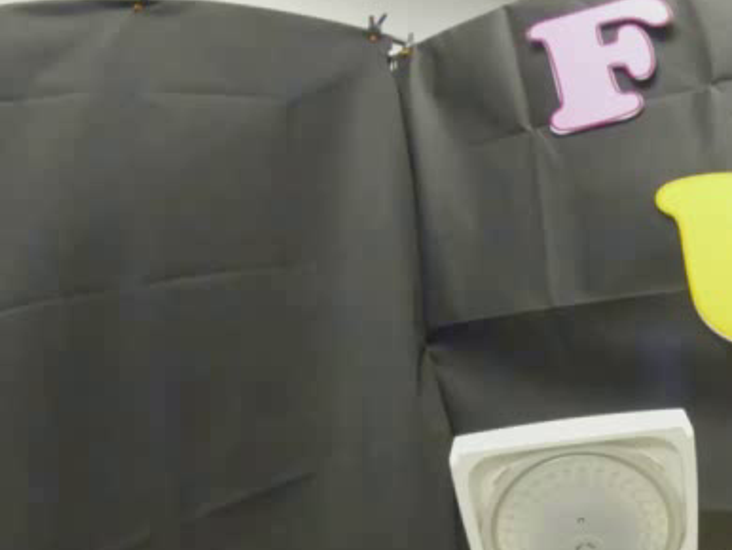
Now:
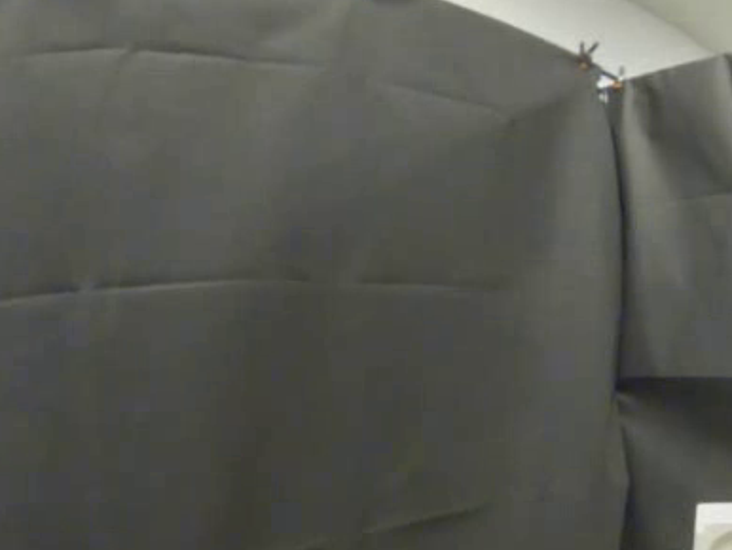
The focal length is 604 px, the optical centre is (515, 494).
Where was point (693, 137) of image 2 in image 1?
[474, 89]
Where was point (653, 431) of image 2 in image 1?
[467, 376]
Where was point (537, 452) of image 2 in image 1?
[348, 416]
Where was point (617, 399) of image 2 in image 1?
[427, 351]
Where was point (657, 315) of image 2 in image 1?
[453, 264]
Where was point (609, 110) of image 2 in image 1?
[398, 77]
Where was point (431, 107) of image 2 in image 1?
[202, 105]
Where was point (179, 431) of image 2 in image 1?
[2, 451]
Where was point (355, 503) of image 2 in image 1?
[172, 491]
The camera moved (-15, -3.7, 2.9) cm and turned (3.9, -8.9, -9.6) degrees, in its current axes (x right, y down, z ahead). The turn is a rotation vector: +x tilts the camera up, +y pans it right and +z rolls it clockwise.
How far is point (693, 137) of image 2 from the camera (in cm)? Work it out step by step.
Same point in image 1: (474, 89)
Lens distortion: too large to triangulate
Depth ≈ 105.0 cm
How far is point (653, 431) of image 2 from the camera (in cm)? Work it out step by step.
Same point in image 1: (467, 376)
Lens distortion: too large to triangulate
Depth ≈ 117.6 cm
